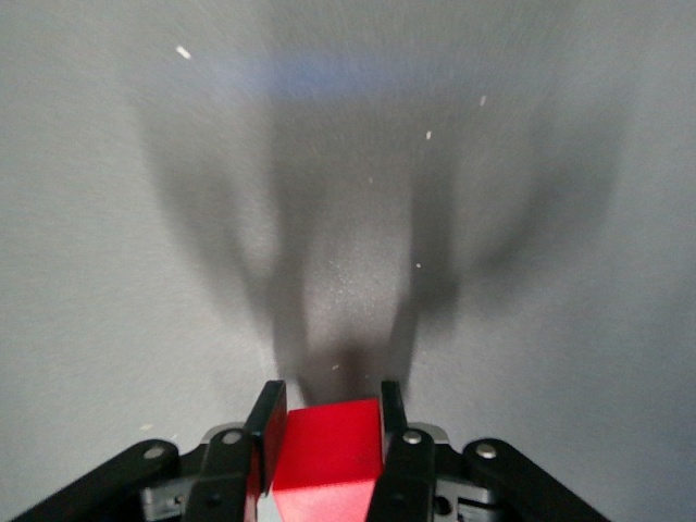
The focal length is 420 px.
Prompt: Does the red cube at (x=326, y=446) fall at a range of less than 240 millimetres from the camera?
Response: Yes.

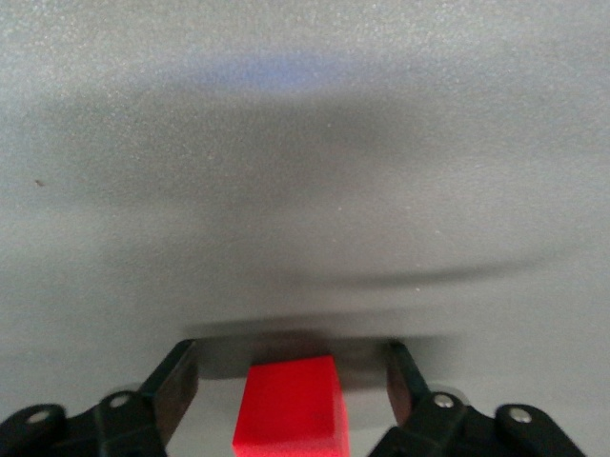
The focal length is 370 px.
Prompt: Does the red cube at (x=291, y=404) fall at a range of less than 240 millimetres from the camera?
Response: Yes.

